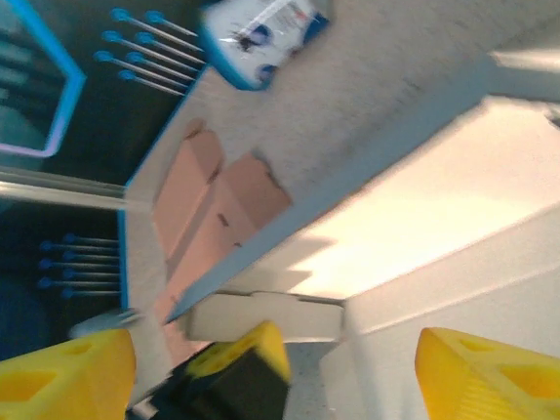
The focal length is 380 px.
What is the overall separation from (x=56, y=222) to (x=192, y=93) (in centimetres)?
39.9

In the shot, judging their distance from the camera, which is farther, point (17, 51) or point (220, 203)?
point (17, 51)

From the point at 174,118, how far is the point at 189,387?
0.492m

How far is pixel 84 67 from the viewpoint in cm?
54.4

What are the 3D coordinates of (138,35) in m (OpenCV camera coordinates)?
(-0.196, -0.240, 0.516)

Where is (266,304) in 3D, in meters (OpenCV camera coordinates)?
(-0.009, 0.063, 0.256)

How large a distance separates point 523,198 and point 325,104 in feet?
0.653

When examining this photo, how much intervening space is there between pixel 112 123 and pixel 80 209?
0.753ft

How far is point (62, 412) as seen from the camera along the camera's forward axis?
0.063 m

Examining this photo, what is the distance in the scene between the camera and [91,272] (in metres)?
0.730

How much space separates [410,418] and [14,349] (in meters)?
0.636

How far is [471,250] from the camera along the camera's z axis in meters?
0.231

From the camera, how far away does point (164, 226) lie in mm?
554

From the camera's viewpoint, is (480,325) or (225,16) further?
(225,16)

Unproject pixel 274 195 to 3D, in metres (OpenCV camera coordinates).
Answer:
(-0.005, -0.014, 0.372)

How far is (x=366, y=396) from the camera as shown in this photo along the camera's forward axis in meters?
0.275

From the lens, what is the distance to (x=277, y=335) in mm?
251

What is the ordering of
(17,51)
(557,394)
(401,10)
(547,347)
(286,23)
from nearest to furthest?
(557,394) < (547,347) < (401,10) < (286,23) < (17,51)

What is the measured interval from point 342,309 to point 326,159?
0.127 meters

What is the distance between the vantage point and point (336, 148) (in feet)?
1.078

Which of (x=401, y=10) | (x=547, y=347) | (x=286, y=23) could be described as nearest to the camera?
(x=547, y=347)

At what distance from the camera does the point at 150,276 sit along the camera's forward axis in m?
0.615

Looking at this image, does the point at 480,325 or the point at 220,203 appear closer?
the point at 480,325
